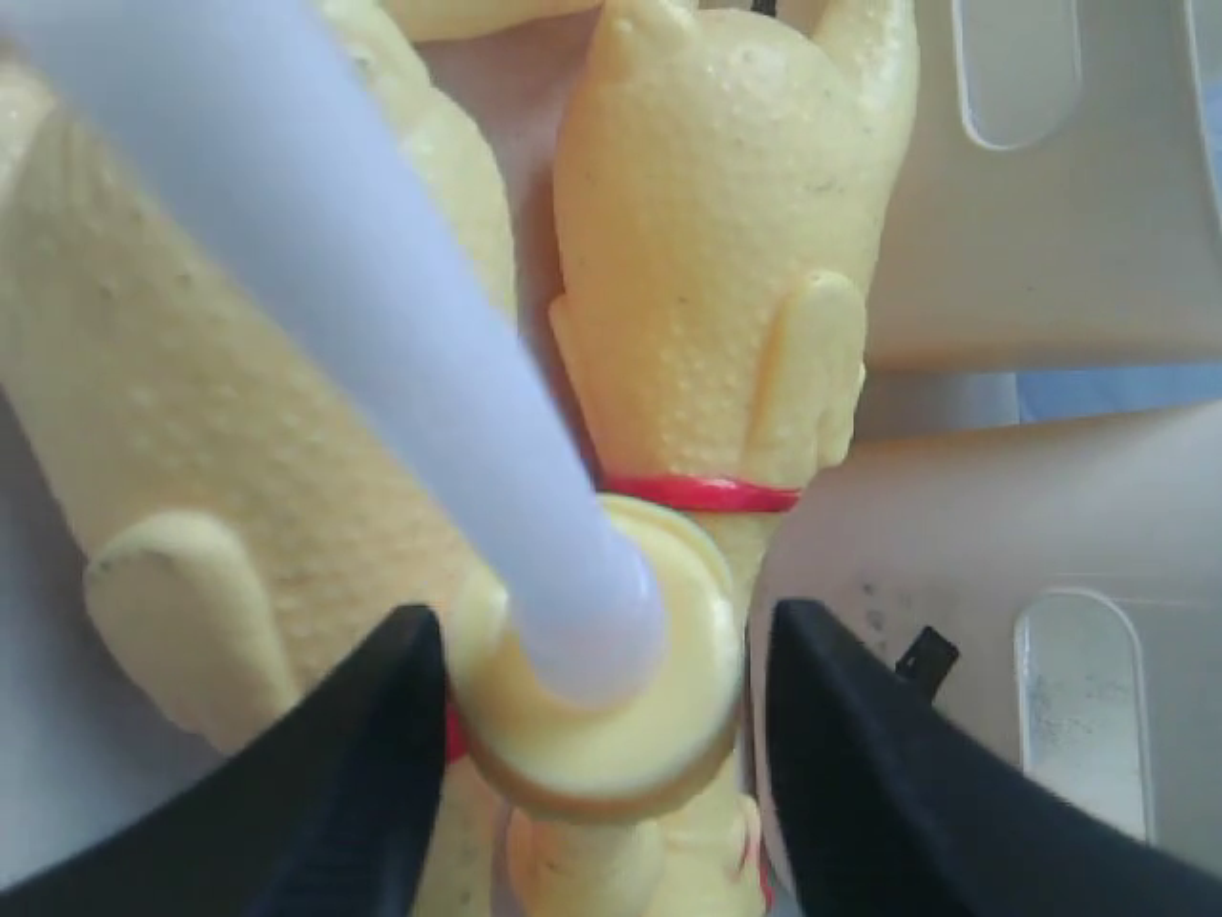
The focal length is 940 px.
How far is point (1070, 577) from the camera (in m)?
0.233
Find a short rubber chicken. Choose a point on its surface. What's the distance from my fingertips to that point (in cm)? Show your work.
Where the fingertips would meet: pixel (603, 668), depth ≈ 12.0 cm
Short rubber chicken: pixel (732, 148), depth ≈ 20.9 cm
Forward = object depth - fingertip depth = 20.9 - 12.0 = 8.9 cm
Right of the fingertips ≈ 2.8 cm
Down from the fingertips ≈ -9.2 cm
Distance = sqrt(forward^2 + right^2 + down^2) = sqrt(8.9^2 + 2.8^2 + (-9.2)^2) = 13.1 cm
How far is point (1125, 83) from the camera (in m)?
0.212
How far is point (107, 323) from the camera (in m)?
0.126
